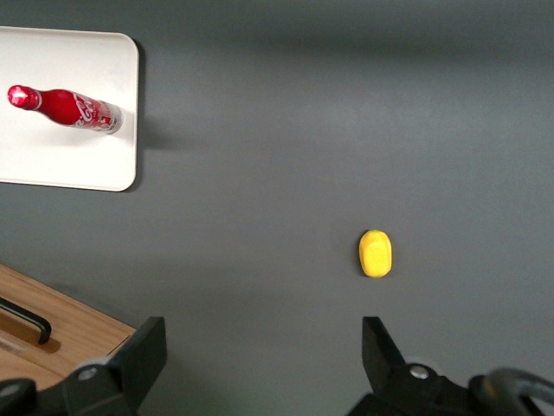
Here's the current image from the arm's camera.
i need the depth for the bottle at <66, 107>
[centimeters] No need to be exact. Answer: 45 cm
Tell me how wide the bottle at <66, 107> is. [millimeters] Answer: 47 mm
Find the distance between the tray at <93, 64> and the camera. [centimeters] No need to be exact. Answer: 57 cm
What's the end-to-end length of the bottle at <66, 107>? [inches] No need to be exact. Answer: 7 in
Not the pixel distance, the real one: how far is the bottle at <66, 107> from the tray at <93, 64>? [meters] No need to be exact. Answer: 0.16 m
